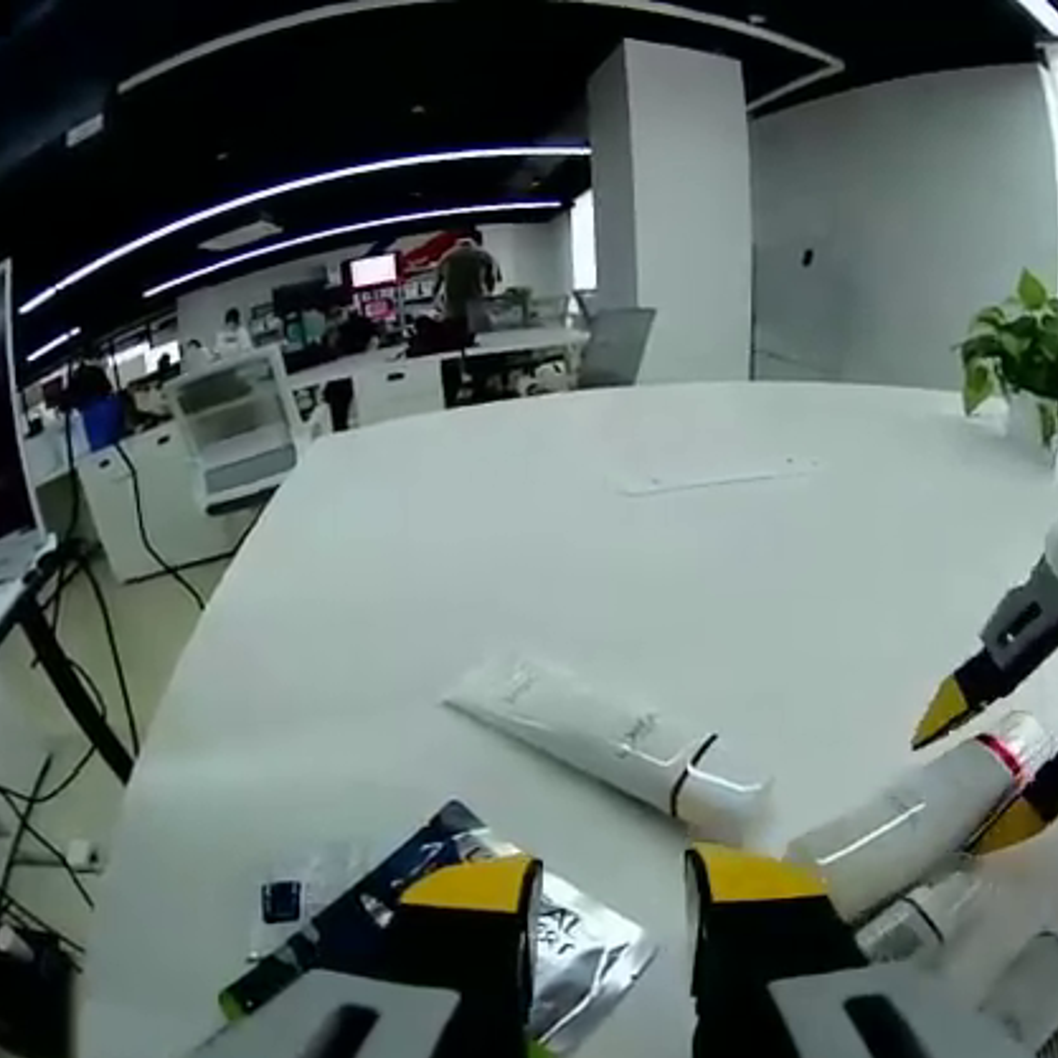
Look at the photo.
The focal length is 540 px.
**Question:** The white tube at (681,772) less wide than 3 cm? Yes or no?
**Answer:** no

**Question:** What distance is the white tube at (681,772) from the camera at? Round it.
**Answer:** Somewhere near 0.23 m.

